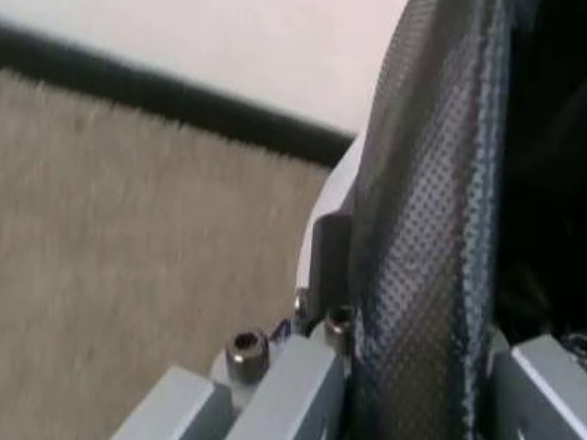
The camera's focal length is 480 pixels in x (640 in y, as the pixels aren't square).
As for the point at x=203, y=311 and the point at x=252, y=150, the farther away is the point at x=252, y=150.
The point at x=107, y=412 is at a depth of 43.0 centimeters.
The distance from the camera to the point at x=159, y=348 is 47.0 centimeters.
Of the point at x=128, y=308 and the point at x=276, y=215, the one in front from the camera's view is the point at x=128, y=308.
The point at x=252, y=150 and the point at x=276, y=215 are 7.3 centimeters apart.
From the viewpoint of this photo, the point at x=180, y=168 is 56.1 centimeters away.
